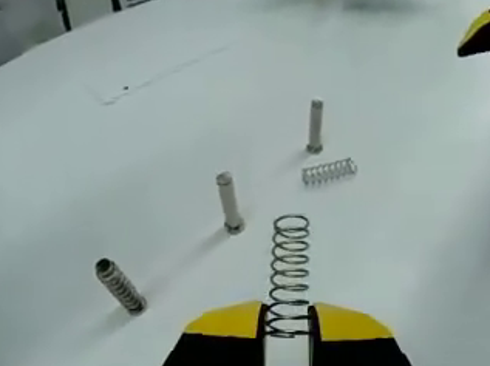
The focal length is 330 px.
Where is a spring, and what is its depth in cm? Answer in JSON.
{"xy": [326, 172], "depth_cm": 30.6}
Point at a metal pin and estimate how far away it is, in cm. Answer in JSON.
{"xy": [227, 195], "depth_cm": 23.4}
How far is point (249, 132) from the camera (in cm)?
36.4
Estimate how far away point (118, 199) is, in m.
0.285
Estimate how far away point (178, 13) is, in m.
0.785
